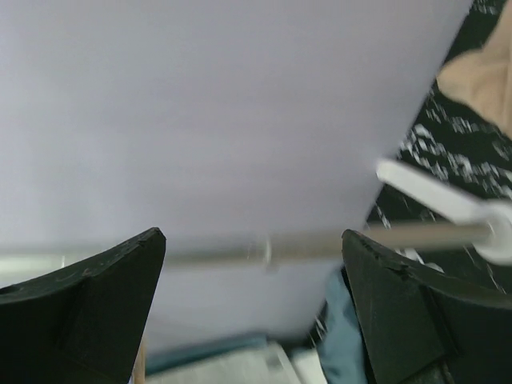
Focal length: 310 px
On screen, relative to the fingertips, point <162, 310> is lower.
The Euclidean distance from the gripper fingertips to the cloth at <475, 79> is 29.5 cm.
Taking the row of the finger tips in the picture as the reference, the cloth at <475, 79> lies above it.
